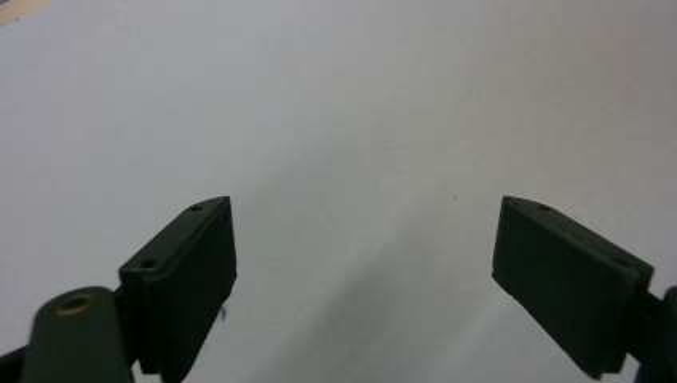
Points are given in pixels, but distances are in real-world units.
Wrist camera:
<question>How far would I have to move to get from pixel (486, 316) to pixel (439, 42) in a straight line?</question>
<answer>16.6 centimeters or so.</answer>
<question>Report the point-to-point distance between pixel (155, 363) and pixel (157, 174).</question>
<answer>I'd say 15.0 centimeters.</answer>
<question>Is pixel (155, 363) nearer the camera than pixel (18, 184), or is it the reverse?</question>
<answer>Pixel (155, 363) is nearer.</answer>
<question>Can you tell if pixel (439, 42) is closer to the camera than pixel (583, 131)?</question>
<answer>No</answer>
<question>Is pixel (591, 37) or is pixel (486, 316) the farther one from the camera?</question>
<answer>The farther one is pixel (591, 37).</answer>
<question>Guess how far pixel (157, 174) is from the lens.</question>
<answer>Roughly 19.5 centimeters from the viewpoint.</answer>
